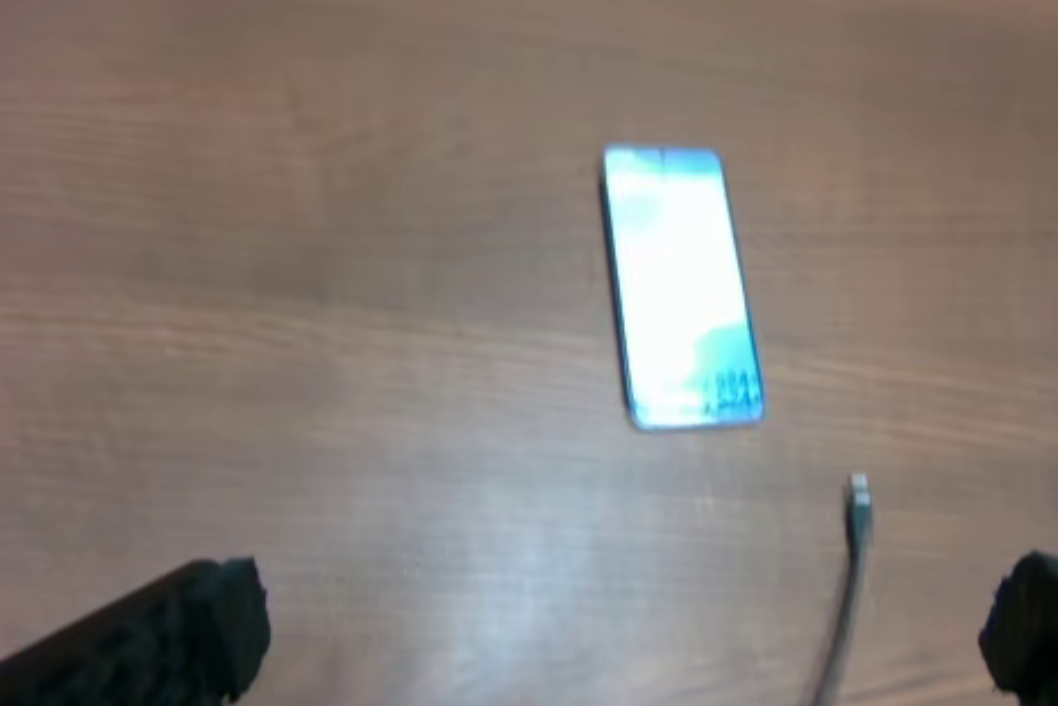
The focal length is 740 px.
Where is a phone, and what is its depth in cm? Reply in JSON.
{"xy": [684, 325], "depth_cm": 40.0}
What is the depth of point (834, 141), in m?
0.485
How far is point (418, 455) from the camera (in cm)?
35.3
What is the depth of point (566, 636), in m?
0.339
